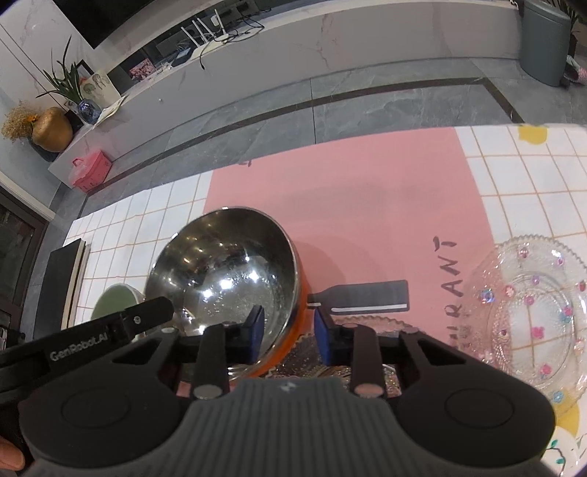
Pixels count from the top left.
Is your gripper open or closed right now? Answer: It is open.
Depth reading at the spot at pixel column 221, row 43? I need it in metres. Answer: 0.945
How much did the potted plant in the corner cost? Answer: I can't tell its price from the photo.
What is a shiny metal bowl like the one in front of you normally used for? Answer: It is normally used for holding, mixing or serving food.
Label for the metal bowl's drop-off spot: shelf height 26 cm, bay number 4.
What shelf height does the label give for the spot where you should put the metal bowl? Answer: 26 cm
